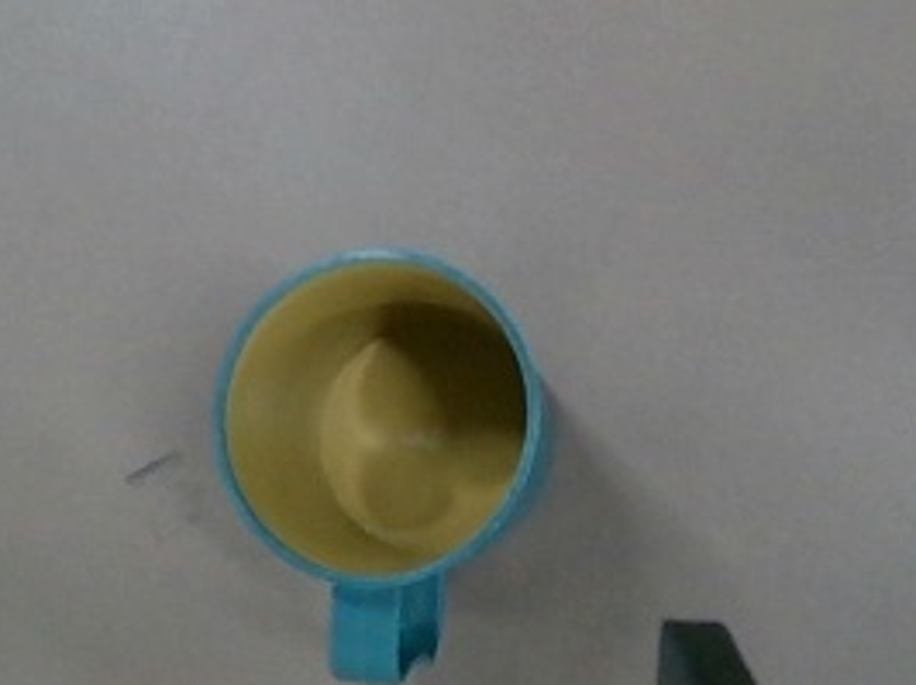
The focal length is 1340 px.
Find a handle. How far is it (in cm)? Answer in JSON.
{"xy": [383, 631], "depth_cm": 33.0}
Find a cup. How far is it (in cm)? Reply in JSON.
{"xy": [383, 401], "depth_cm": 42.8}
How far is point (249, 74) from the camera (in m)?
0.466
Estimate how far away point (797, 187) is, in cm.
41.9
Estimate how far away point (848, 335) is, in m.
0.405
